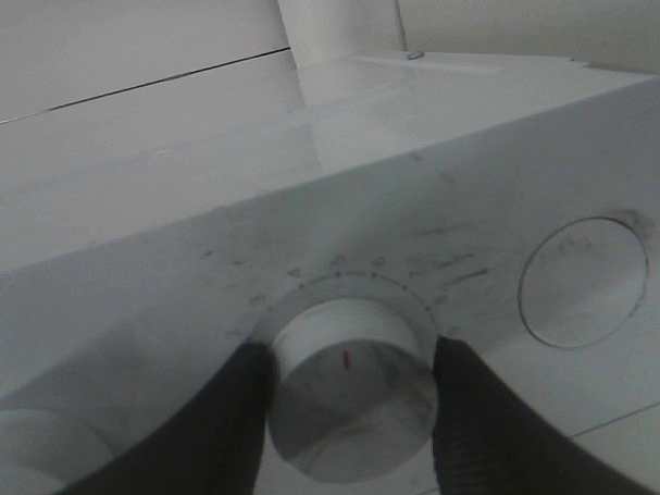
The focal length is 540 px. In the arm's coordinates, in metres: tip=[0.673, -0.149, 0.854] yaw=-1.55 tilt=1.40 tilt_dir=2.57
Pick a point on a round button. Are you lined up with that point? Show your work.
Round button: at (583, 280)
Going straight down, the gripper lands at: (348, 381)
Offset right in the image ≈ -0.007 m, after correcting for the viewing angle (in raw pixels, the point is right of the landing spot)
Offset up in the image ≈ -0.009 m, after correcting for the viewing angle (in raw pixels, the point is above the landing spot)
Image right, in the arm's axes = (cos(yaw), sin(yaw)) = (cos(-1.55), sin(-1.55)) = (0.021, -1.000)
Image up, in the arm's axes = (-sin(yaw), cos(yaw)) = (1.000, 0.021)
Move = offset right × image right + offset up × image up = -0.007 × (0.021, -1.000) + (-0.009) × (1.000, 0.021) = (-0.009, 0.007) m
Target = tip + move = (0.673, -0.149) + (-0.009, 0.007) = (0.664, -0.142) m
Distance to move = √((-0.009)² + 0.007²) = 0.011 m
Lined up (within 0.02 m)? 0.011 < 0.02, so yes
